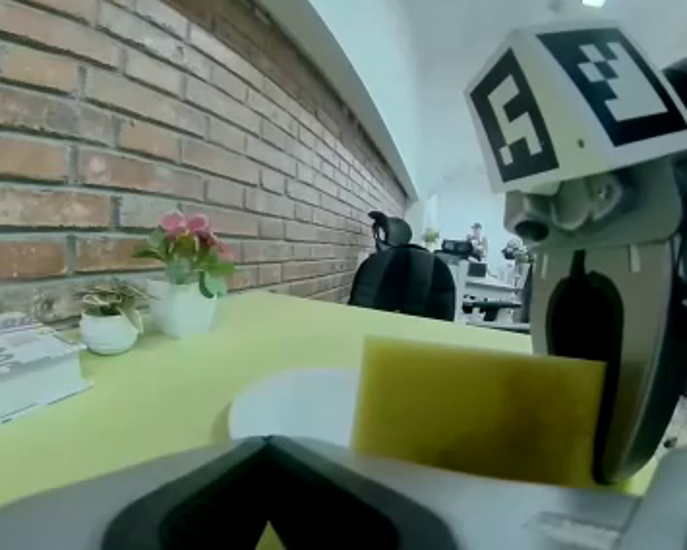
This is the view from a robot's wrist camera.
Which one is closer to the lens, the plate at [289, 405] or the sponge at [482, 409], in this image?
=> The sponge.
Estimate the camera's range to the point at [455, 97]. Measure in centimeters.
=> Approximately 290.3cm.
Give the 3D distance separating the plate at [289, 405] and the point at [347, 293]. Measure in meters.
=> Approximately 1.226m.
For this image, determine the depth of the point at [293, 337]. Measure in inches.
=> Approximately 14.2in.
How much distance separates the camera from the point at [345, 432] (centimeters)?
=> Approximately 18.1cm.
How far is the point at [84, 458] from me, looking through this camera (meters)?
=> Approximately 0.098m.
